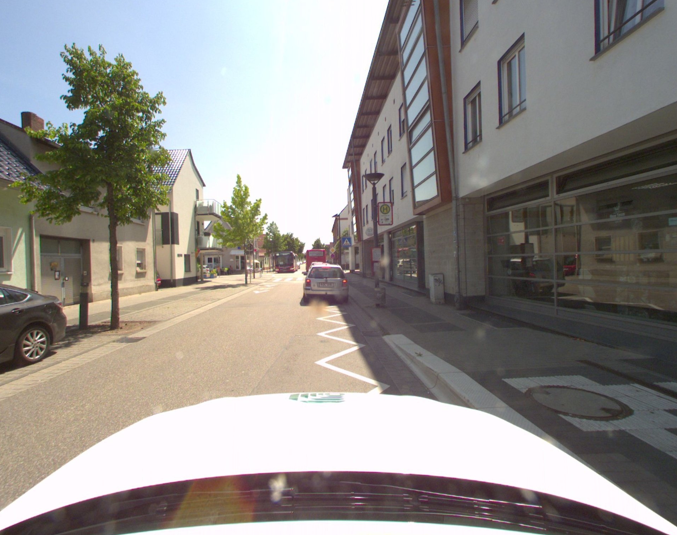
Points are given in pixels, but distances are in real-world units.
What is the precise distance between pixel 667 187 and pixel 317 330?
29.1 feet

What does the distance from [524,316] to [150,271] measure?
64.6 feet

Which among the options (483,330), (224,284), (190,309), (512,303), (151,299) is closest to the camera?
(483,330)

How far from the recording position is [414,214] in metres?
13.2

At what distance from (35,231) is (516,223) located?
15.8 metres

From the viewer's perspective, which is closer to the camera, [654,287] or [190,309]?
[654,287]

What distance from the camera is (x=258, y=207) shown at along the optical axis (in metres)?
25.6

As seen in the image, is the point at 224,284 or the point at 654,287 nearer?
the point at 654,287

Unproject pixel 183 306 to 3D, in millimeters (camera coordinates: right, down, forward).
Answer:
(-5913, 1465, 12701)

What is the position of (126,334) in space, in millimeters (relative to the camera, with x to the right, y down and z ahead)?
(-4879, 1518, 7546)

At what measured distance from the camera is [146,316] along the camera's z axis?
10.2 meters

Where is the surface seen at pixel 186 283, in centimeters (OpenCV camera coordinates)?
(-1190, 126, 2597)

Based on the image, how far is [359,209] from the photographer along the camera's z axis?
3012cm

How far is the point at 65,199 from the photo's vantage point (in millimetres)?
8698

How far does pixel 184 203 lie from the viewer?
26.1m

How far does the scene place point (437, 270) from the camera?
12.1m

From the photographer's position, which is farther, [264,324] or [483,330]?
[264,324]

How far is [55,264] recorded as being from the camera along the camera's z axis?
12685mm

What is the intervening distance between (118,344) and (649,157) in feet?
35.6

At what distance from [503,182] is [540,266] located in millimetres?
3152

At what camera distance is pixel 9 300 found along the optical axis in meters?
5.17

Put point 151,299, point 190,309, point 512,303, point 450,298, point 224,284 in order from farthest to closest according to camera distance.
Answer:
point 224,284, point 151,299, point 190,309, point 450,298, point 512,303

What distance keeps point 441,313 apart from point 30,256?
13422mm
